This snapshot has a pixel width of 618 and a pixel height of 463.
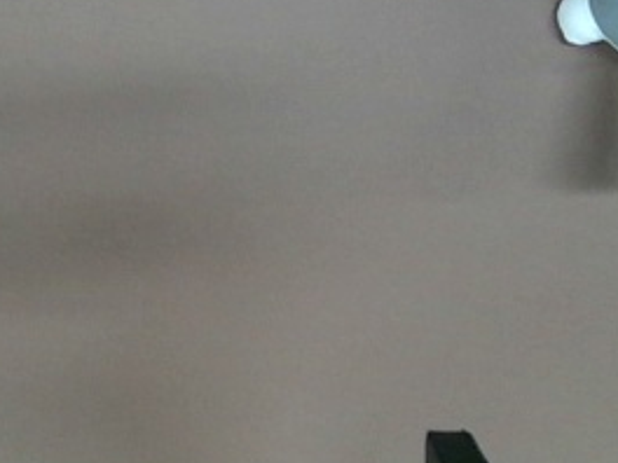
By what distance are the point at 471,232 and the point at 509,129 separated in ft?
0.262

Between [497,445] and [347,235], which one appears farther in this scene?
[497,445]

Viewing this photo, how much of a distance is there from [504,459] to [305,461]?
15.3 centimetres

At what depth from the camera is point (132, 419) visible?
71.4cm

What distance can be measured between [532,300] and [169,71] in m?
0.316

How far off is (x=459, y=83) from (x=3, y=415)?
428 mm

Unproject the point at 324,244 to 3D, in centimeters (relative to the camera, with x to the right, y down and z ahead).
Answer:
(1.0, 0.8, 67.5)

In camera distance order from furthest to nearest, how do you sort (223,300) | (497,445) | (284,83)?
(497,445) > (223,300) > (284,83)

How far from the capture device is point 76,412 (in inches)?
27.92

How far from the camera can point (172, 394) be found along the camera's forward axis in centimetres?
70.8

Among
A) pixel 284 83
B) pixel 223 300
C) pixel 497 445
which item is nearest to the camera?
pixel 284 83

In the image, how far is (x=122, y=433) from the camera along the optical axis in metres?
0.717

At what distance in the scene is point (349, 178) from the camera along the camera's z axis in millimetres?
660

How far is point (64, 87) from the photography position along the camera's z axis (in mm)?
625

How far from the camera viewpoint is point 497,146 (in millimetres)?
658

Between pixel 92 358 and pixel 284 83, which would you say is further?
pixel 92 358

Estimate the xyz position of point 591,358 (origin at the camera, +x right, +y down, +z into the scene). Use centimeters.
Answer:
(20.9, 9.3, 71.6)

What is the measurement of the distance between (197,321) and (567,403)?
0.287m

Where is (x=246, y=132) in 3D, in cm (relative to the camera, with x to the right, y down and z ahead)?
(-4.5, -7.1, 64.4)

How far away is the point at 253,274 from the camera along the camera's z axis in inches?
26.77

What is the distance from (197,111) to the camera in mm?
637

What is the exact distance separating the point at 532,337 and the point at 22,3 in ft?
1.465

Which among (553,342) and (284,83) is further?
(553,342)
